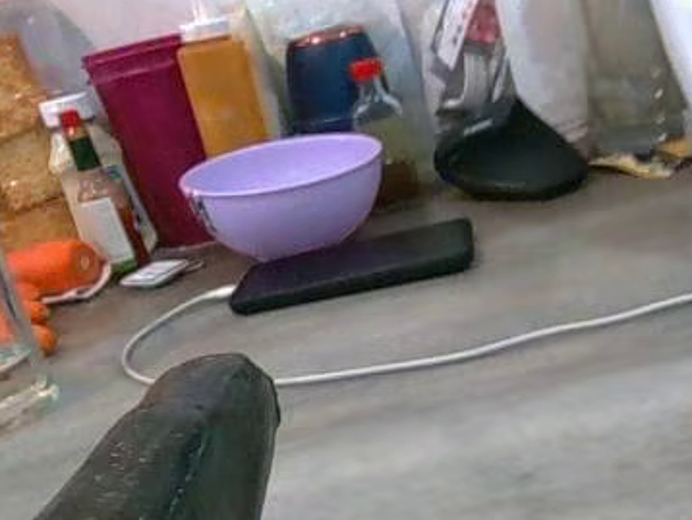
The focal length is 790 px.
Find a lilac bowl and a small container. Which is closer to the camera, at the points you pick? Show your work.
Lilac bowl: at (292, 196), depth ≈ 48.6 cm
Small container: at (138, 80), depth ≈ 59.0 cm
Compare the depths: 48.6 < 59.0
Closer: lilac bowl
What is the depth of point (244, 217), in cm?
49.5
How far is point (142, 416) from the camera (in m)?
0.078
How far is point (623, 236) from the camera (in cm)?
44.7
